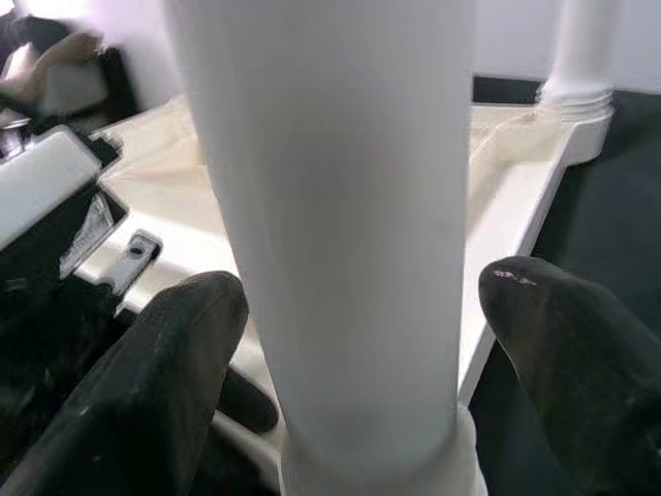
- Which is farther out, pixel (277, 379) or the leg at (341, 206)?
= pixel (277, 379)
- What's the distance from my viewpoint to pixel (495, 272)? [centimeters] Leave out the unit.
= 9.4
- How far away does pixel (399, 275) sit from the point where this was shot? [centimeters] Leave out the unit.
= 6.1
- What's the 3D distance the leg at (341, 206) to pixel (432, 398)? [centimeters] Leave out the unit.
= 4.3
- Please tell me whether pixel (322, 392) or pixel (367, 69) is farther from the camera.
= pixel (322, 392)
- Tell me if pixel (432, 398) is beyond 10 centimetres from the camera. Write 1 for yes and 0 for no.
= 0
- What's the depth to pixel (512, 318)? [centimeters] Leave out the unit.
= 8.5
